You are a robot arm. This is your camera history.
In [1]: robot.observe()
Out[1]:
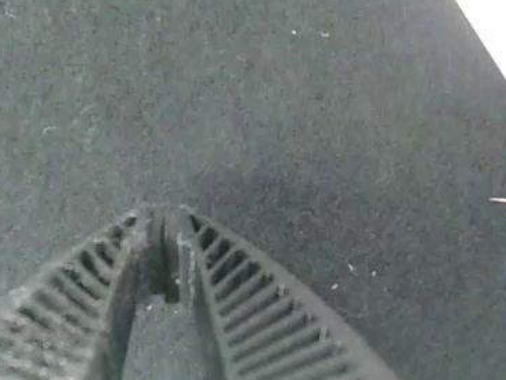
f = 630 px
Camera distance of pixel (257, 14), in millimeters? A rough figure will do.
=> 141 millimetres
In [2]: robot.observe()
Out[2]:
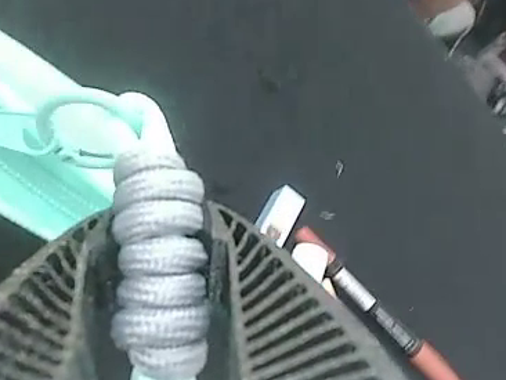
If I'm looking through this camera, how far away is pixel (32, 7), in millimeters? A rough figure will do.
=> 335 millimetres
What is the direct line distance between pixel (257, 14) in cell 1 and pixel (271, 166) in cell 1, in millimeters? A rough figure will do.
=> 35 millimetres
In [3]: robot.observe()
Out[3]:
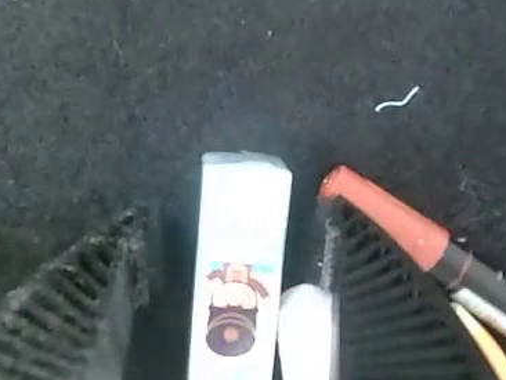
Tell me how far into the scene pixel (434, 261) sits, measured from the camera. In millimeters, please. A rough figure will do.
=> 125 millimetres
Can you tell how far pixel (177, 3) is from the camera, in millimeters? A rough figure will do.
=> 116 millimetres
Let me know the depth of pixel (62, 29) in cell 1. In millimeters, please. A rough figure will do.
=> 141 millimetres
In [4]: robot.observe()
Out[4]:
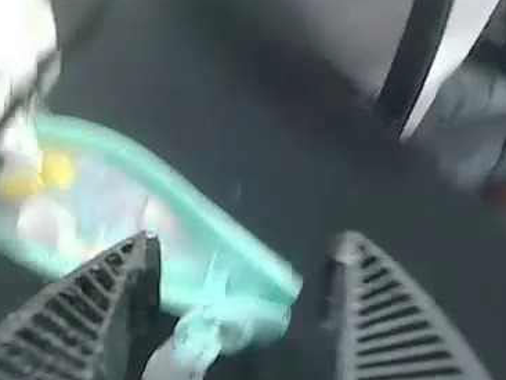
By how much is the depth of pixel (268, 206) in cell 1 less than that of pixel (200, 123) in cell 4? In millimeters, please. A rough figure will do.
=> 324 millimetres
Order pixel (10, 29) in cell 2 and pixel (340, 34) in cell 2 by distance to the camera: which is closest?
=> pixel (10, 29) in cell 2
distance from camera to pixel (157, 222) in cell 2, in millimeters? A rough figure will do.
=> 110 millimetres
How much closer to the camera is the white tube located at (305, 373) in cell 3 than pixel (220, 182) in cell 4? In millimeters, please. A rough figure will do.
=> 318 millimetres
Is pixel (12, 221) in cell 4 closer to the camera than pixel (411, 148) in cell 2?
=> yes
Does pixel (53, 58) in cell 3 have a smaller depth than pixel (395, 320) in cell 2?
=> yes
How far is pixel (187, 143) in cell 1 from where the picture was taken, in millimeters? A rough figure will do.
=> 140 millimetres
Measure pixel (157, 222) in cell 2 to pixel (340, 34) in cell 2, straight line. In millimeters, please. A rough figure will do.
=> 365 millimetres
